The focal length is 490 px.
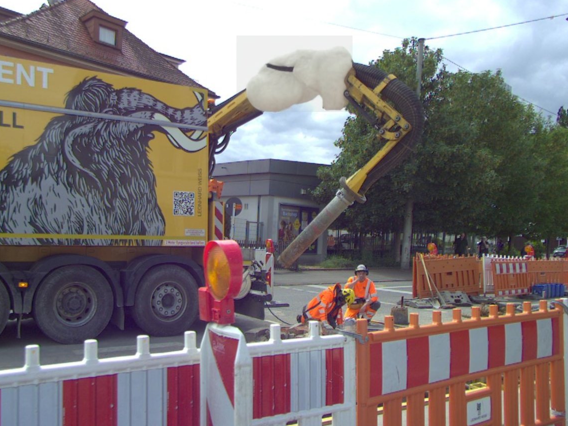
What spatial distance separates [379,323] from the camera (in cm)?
857

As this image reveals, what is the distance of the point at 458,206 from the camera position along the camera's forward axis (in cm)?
2336

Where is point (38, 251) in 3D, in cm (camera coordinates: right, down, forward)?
(-344, 51, 647)

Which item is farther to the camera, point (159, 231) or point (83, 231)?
point (159, 231)

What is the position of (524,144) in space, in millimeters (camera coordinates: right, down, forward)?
(12219, -3329, 27904)

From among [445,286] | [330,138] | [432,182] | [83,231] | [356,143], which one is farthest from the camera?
[330,138]

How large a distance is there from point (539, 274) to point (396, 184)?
731 centimetres

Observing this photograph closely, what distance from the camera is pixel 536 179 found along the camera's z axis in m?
28.5

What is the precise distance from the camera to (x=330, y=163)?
2493 cm

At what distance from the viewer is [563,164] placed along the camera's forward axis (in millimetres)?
37435

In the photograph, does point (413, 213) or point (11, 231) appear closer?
point (11, 231)

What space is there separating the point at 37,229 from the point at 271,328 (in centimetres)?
347

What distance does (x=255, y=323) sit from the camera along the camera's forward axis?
741 cm

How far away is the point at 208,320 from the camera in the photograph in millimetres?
8012

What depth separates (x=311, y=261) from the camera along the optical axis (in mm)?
22590

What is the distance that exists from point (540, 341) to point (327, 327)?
4068 mm

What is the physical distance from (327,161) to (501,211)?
30.7 ft

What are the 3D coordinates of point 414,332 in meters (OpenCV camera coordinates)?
(1.95, 1.75, 7.76)

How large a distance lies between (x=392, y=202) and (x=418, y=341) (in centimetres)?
1539

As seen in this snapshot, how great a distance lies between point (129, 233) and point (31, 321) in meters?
2.41

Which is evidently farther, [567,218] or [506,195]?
[567,218]

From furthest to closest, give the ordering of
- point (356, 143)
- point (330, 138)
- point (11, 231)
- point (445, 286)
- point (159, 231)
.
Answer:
1. point (330, 138)
2. point (356, 143)
3. point (445, 286)
4. point (159, 231)
5. point (11, 231)

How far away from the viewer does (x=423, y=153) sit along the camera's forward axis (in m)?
22.6
